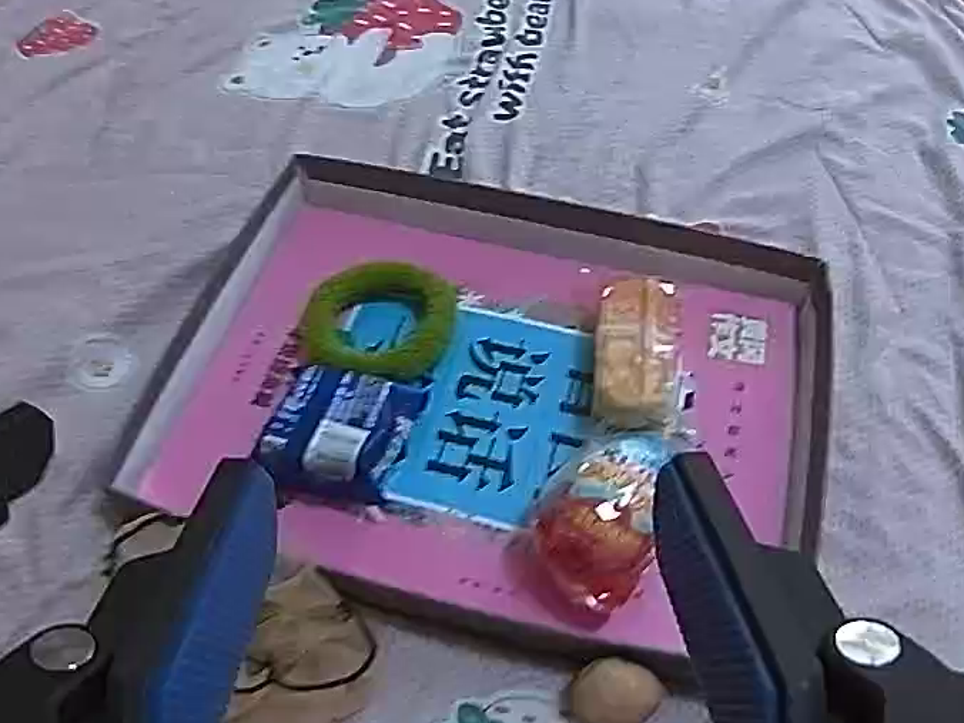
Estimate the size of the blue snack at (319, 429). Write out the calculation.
Actual span ≈ 6.1 cm
Opposite edges: (268, 419), (404, 447)
Apparent span = sqrt((404 - 268)^2 + (447 - 419)^2) = 139 px
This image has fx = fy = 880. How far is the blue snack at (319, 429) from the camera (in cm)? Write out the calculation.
Distance from the camera = focal length * actual span / apparent span = 880 * 6.1 / 139 = 38.6 cm
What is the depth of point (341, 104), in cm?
56.1
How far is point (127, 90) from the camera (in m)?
0.573
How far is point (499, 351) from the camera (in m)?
0.430
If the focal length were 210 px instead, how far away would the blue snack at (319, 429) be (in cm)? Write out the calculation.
Distance from the camera = focal length * actual span / apparent span = 210 * 6.1 / 139 = 9.2 cm
